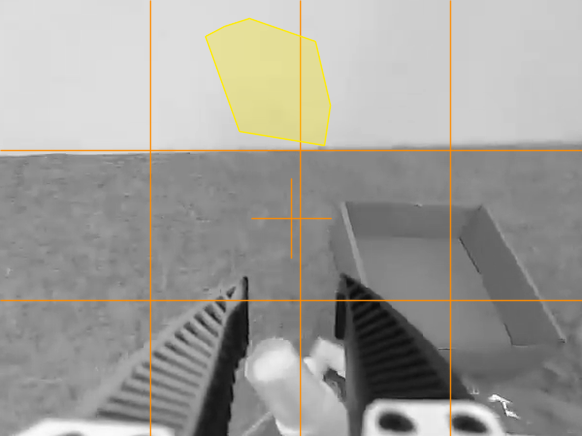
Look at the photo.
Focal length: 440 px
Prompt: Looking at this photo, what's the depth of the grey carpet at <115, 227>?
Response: around 15.2 inches

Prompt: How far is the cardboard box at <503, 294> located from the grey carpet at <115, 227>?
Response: around 13.4 inches

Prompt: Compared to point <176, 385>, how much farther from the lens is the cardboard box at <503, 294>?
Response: around 11.3 inches

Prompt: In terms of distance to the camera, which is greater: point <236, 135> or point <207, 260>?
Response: point <236, 135>

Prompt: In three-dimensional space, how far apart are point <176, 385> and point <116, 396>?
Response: around 0.4 inches

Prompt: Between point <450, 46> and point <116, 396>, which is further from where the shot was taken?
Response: point <450, 46>

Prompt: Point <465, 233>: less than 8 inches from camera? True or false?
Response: false

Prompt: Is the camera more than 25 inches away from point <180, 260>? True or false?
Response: false

